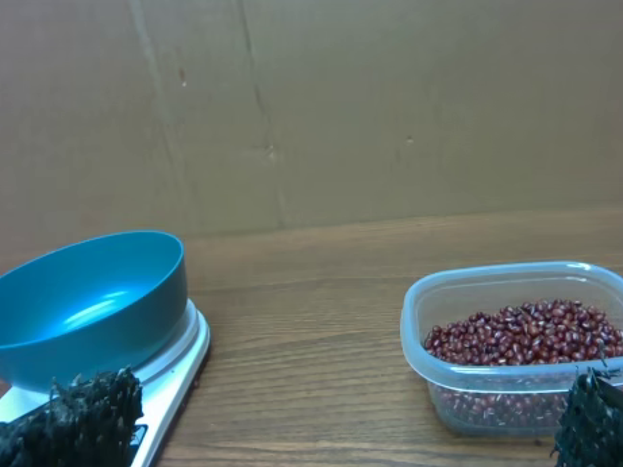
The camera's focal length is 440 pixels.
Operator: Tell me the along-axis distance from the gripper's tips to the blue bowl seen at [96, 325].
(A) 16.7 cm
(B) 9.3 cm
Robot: A
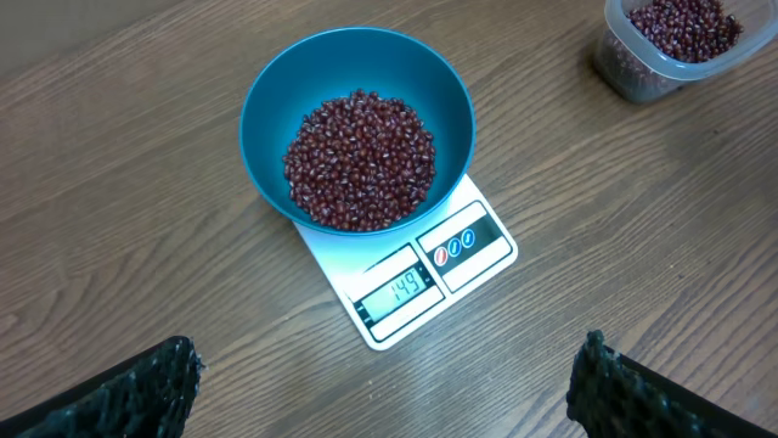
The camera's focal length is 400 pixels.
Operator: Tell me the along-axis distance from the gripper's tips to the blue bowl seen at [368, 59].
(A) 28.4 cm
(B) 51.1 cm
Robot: A
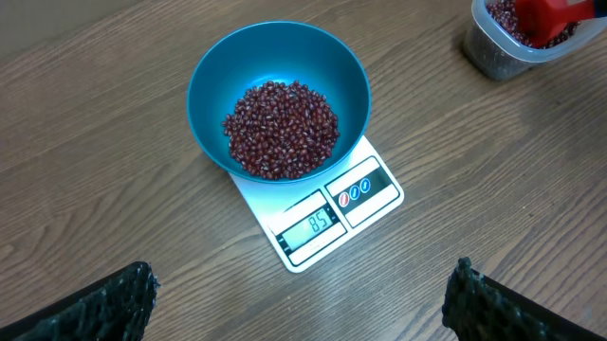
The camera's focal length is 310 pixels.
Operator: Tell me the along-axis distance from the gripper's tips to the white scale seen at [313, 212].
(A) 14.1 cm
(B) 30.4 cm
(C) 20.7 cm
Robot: C
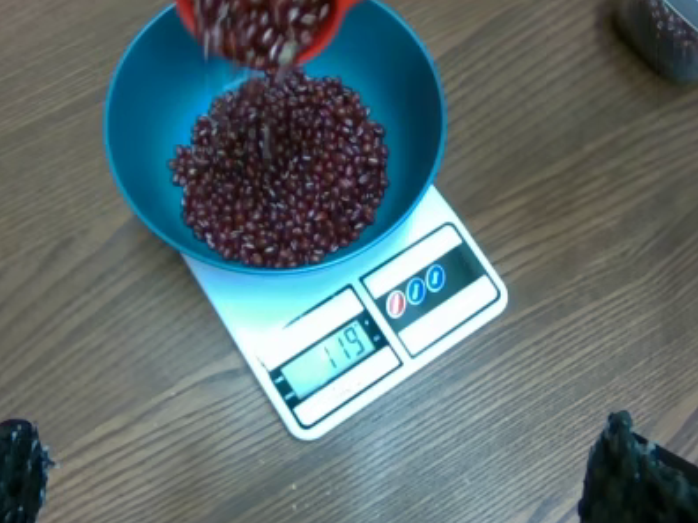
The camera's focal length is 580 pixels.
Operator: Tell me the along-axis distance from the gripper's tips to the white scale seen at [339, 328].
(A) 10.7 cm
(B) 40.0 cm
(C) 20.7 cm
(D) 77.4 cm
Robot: C
